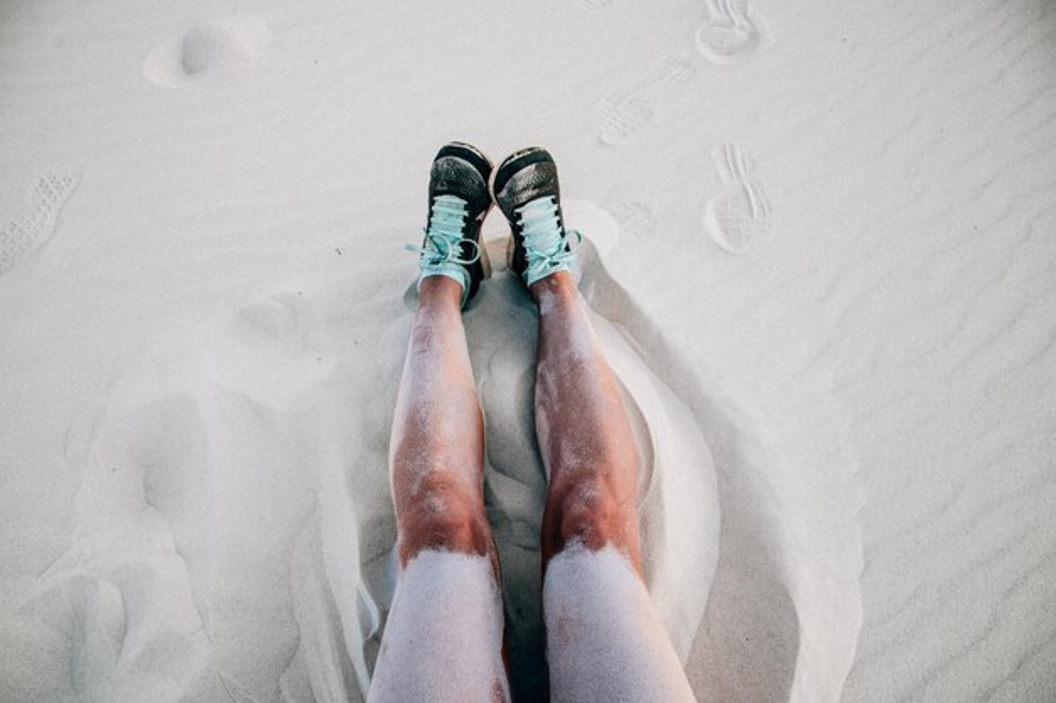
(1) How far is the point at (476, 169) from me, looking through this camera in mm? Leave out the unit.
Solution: 894
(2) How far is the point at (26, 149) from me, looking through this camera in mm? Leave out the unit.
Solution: 1057
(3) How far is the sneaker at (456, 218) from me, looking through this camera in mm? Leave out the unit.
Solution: 868
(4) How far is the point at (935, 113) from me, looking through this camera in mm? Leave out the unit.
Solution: 1109
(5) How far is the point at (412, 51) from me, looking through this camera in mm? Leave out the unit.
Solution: 1185
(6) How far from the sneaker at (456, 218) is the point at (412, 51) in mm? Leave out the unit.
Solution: 514
